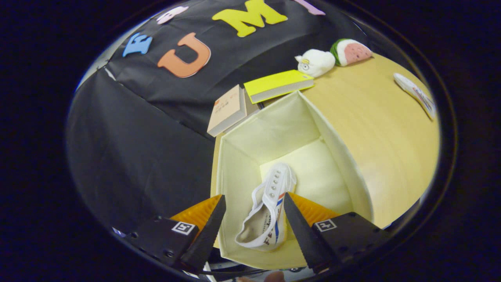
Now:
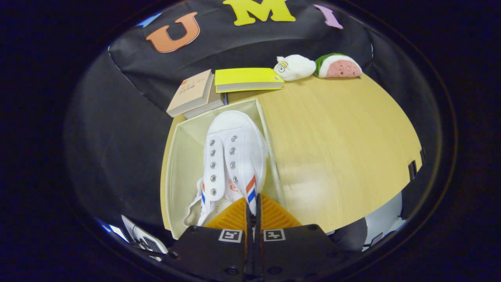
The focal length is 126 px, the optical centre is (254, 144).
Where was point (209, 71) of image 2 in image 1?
[237, 86]
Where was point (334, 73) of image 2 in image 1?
[352, 58]
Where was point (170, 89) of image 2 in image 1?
[204, 113]
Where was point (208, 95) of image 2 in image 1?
[245, 107]
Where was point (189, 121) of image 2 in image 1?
[233, 131]
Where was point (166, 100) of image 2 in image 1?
[204, 124]
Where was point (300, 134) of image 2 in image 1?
[352, 126]
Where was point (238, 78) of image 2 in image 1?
[269, 85]
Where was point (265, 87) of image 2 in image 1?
[298, 87]
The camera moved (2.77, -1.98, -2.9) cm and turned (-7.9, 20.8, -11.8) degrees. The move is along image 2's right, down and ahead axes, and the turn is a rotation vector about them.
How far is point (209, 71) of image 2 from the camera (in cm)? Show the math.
In image 1: (237, 86)
Lens distortion: too large to triangulate
Depth by eye ≈ 45.9 cm
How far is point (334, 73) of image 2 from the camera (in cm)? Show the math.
In image 1: (352, 58)
Lens distortion: too large to triangulate
Depth by eye ≈ 39.1 cm
